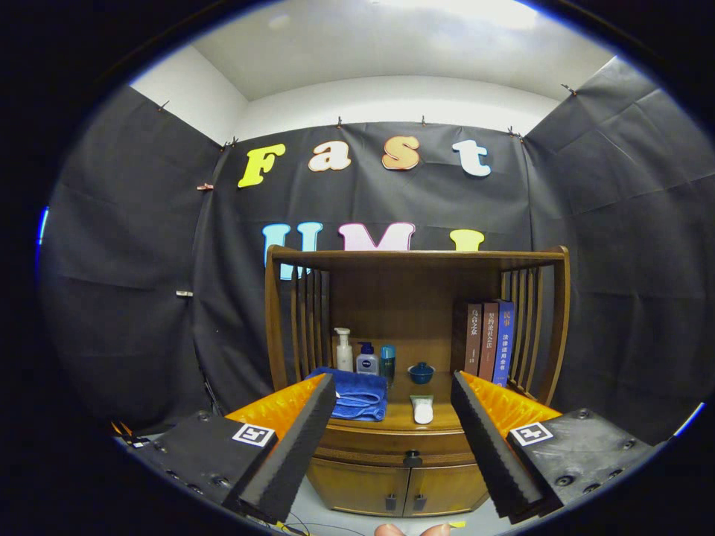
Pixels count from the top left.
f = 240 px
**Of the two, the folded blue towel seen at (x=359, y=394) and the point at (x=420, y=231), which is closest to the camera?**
the folded blue towel seen at (x=359, y=394)

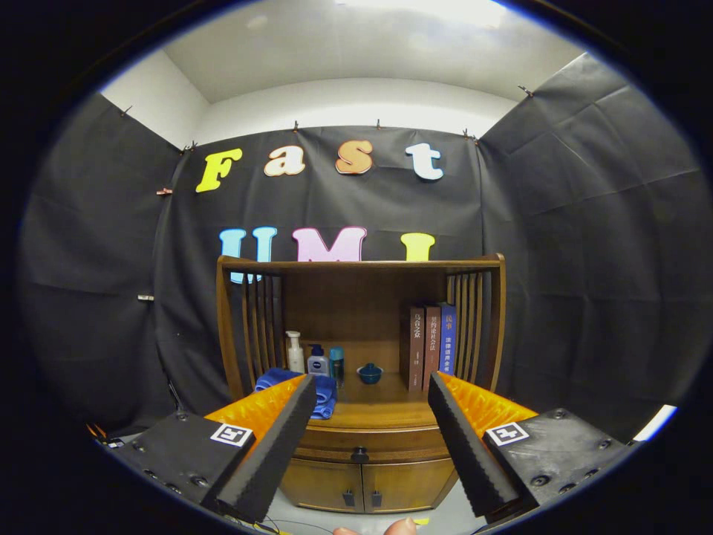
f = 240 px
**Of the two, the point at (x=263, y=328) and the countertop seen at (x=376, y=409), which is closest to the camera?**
the countertop seen at (x=376, y=409)

